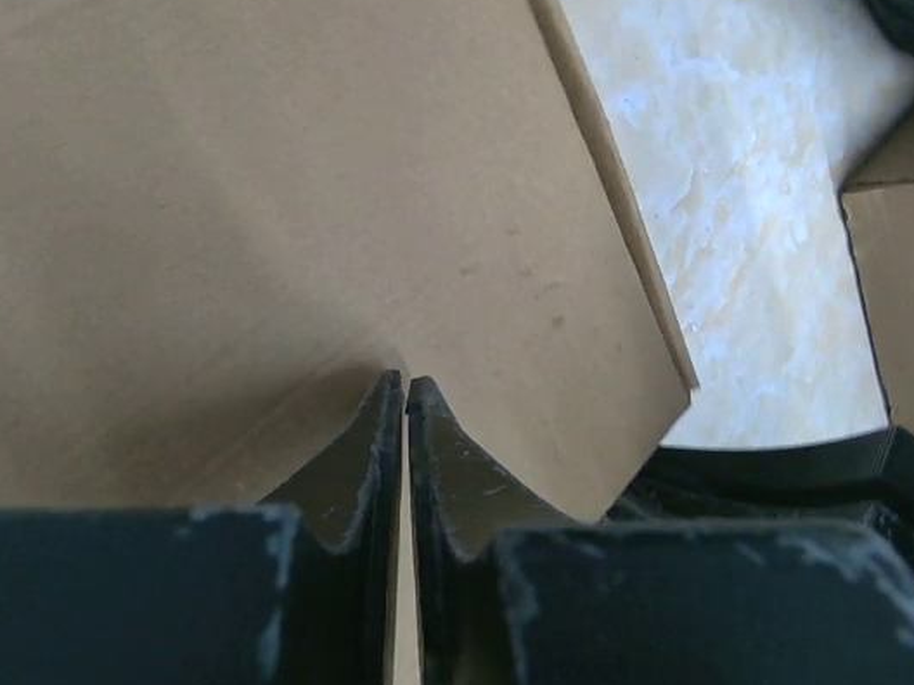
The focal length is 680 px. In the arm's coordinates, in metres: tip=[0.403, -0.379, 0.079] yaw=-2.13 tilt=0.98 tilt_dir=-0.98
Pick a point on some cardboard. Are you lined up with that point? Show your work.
Cardboard: at (897, 203)
Where the gripper would land if lowered straight down: (372, 385)
Error right in the image ≈ 0.332 m
Error up in the image ≈ 0.072 m
Image right, in the arm's axes = (cos(yaw), sin(yaw)) = (cos(-2.13), sin(-2.13)) = (-0.531, -0.848)
Image up, in the arm's axes = (-sin(yaw), cos(yaw)) = (0.848, -0.531)
Move = error right × image right + error up × image up = 0.332 × (-0.531, -0.848) + 0.072 × (0.848, -0.531) = (-0.115, -0.320) m
Goal = tip + move = (0.403, -0.379) + (-0.115, -0.320) = (0.288, -0.699) m
Length of the move = √((-0.115)² + (-0.320)²) = 0.340 m
Lined up (within 0.02 m)? 0.340 ≥ 0.02, so no
